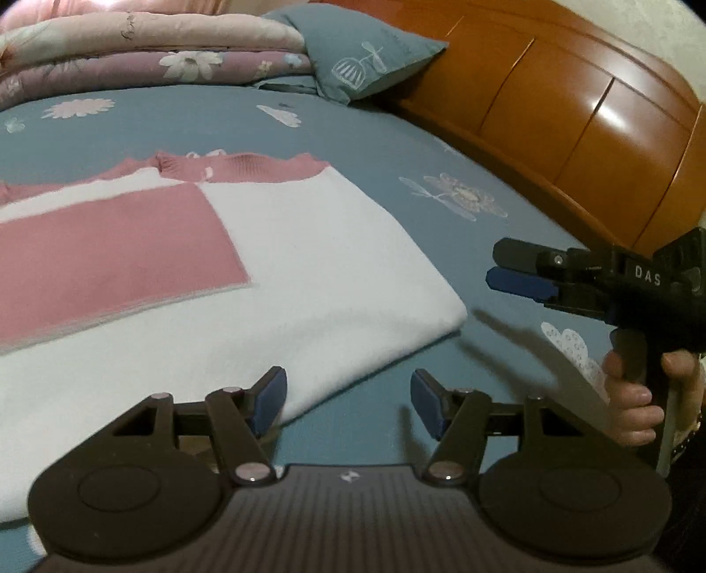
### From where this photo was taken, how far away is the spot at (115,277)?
around 15.8 centimeters

